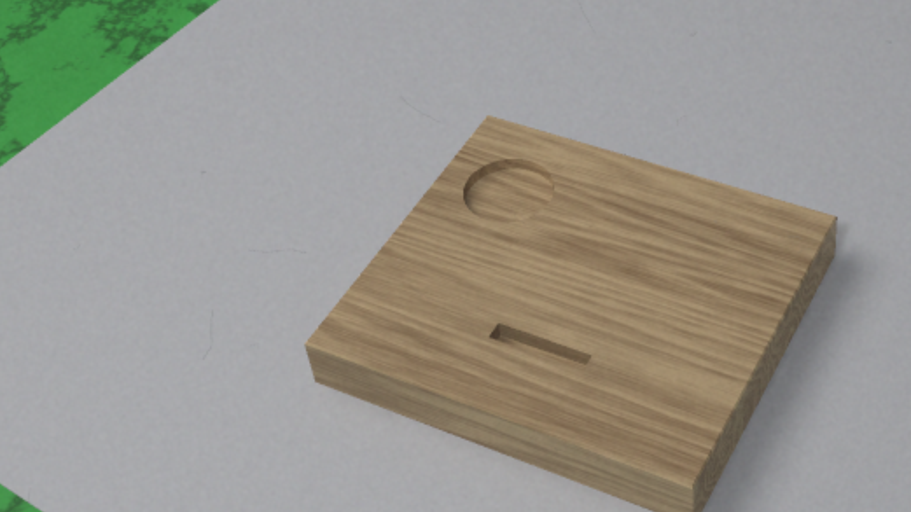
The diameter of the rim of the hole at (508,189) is 2.7 cm.
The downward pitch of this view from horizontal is 46°.
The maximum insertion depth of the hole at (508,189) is 0.4 cm.
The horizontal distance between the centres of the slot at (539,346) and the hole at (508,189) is 6.2 cm.
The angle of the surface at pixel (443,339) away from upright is 90°.
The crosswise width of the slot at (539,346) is 0.6 cm.
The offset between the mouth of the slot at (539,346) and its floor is 0.5 cm.
